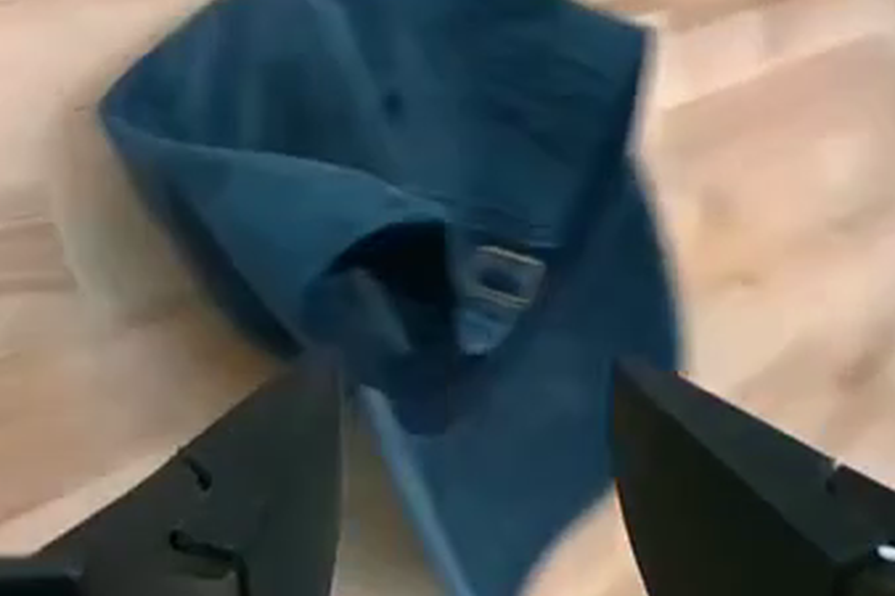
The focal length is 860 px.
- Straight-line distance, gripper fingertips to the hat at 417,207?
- 0.114 m
